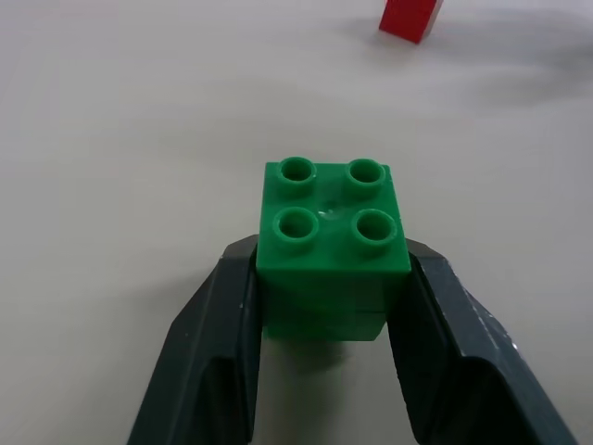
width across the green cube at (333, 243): 3.1cm
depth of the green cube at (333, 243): 7.5cm
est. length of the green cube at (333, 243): 4.7cm
